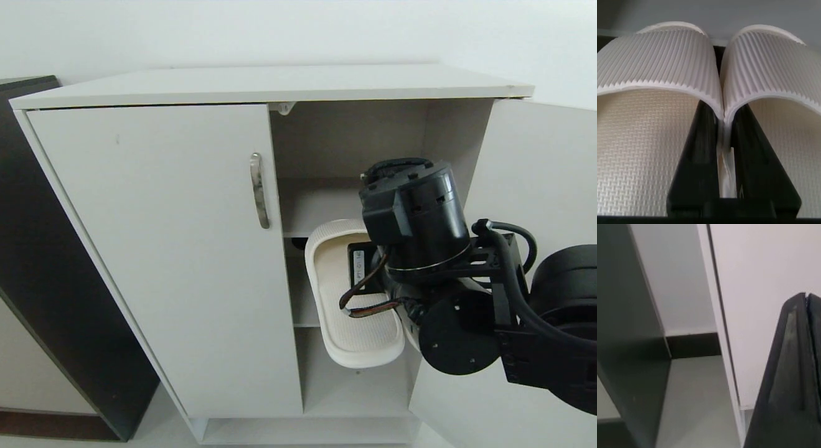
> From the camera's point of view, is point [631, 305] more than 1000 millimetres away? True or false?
false
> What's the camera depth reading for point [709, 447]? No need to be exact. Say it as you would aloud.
seven hundred six millimetres
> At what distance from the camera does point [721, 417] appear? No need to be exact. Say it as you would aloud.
seven hundred forty-nine millimetres
